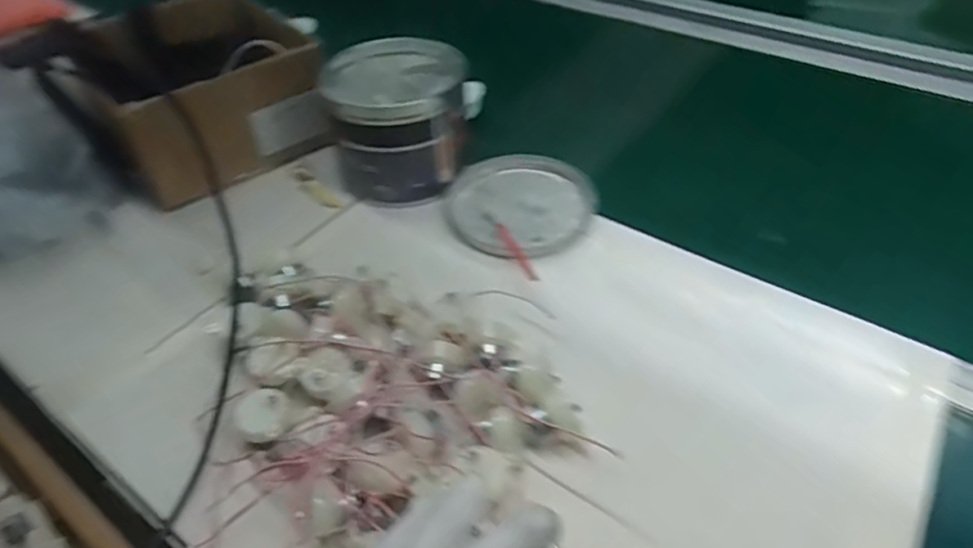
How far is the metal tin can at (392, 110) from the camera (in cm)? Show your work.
Endpoints: (392, 37), (392, 204)
True size ≈ 15.7 cm
Size in the image = 204 - 37 = 167 px
Focal length ≈ 590 px
Distance from the camera = focal length × true size / size in the image = 590 × 15.7 / 167 = 55.5 cm
